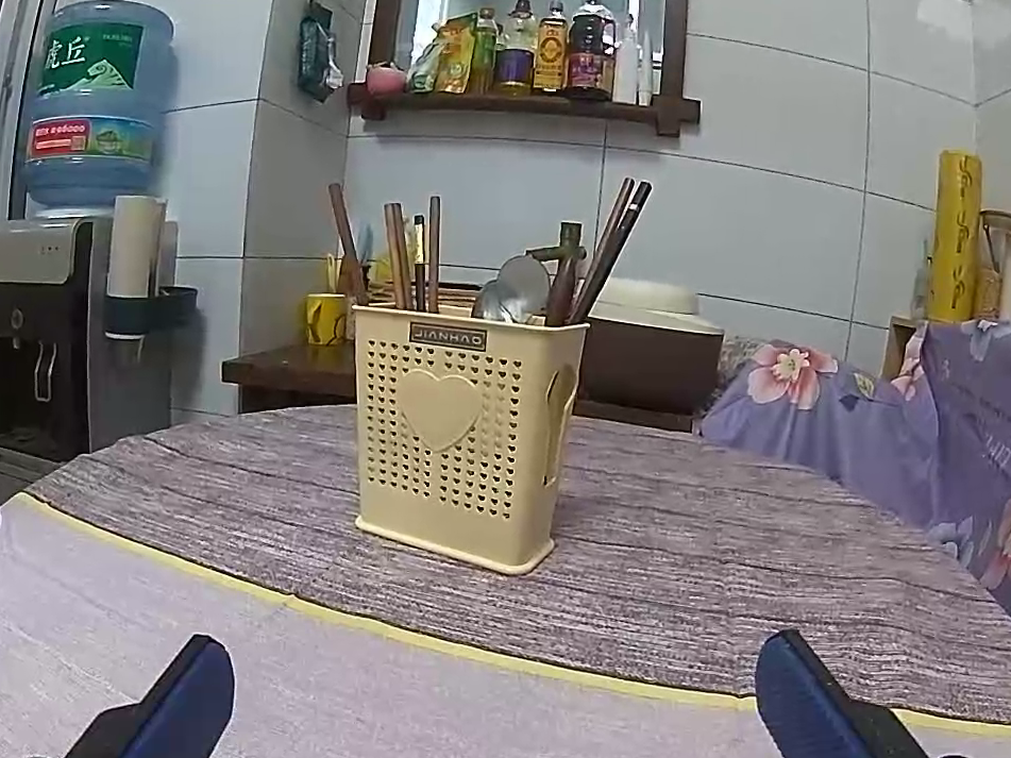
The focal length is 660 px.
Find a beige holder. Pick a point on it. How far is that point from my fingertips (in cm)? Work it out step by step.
Where the fingertips would meet: at (499, 631), depth ≈ 12.9 cm
Beige holder: at (466, 406), depth ≈ 39.2 cm
Forward = object depth - fingertip depth = 39.2 - 12.9 = 26.3 cm
Right of the fingertips ≈ -1.8 cm
Down from the fingertips ≈ -6.4 cm
Straight-line distance = √(forward² + right² + down²) = √(26.3² + (-1.8)² + (-6.4)²) = 27.1 cm
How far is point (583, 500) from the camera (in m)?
0.546
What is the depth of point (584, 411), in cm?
96.7
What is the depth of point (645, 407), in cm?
95.5
